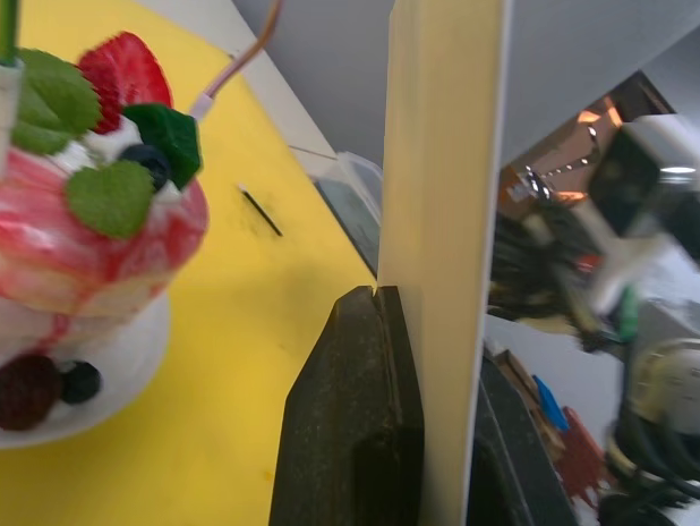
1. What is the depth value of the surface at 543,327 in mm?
Around 241 millimeters.
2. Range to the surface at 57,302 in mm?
It's roughly 120 millimeters from the lens.
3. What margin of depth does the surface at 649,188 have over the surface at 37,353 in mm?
About 52 millimeters further away.
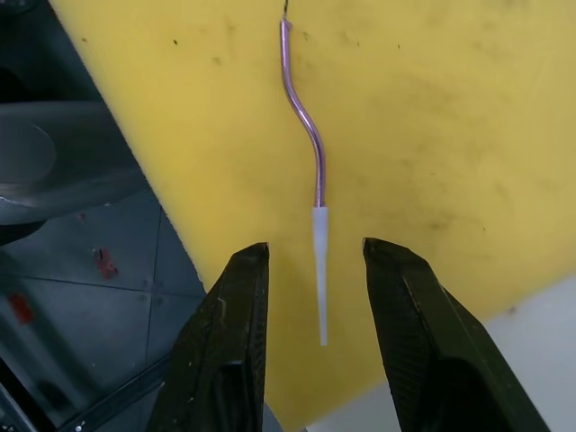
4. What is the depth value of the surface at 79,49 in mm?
Around 113 millimeters.
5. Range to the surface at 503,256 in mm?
It's roughly 118 millimeters from the lens.
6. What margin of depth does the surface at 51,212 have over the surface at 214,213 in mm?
About 169 millimeters further away.
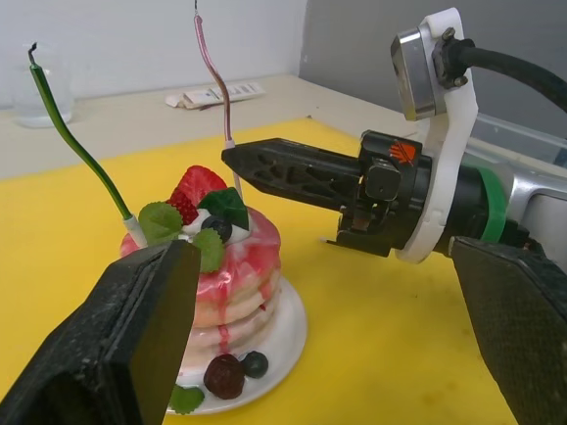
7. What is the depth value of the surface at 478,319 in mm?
Around 86 millimeters.
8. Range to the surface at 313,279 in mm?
It's roughly 279 millimeters from the lens.
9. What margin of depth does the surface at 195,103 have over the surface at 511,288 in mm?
About 574 millimeters further away.
